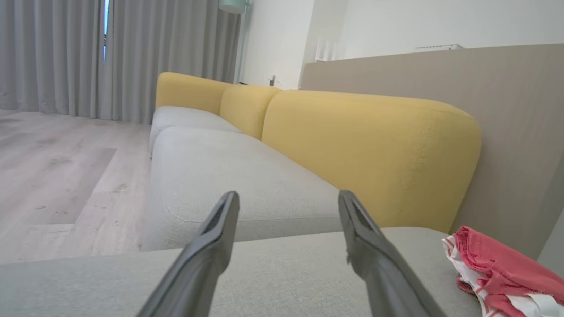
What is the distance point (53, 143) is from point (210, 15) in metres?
2.349

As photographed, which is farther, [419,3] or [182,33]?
[182,33]

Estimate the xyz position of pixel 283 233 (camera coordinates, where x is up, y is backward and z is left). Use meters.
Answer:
(-0.167, -0.548, -0.003)

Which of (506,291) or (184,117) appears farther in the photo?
(184,117)

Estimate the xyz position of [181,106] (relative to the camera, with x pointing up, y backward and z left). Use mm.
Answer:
(516, -2573, 1005)

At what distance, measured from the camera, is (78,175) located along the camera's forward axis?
4.446 feet

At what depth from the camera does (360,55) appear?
1712mm

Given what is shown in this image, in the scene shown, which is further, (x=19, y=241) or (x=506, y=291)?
(x=19, y=241)

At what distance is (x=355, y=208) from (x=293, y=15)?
7.367ft

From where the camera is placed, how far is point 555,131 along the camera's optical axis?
2.077 ft

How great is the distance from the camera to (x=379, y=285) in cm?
6.6

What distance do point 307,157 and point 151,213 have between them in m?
0.689

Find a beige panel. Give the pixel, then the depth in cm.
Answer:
(533,111), 68.0 cm

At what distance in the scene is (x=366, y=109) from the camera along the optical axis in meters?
0.853

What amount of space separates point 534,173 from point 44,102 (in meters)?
3.988

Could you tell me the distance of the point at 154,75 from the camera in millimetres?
3155

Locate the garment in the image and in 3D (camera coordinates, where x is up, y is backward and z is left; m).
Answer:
[514,276], at (-0.135, -0.263, -0.267)

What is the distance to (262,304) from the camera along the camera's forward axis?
24.3 centimetres

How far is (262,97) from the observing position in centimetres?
169.6
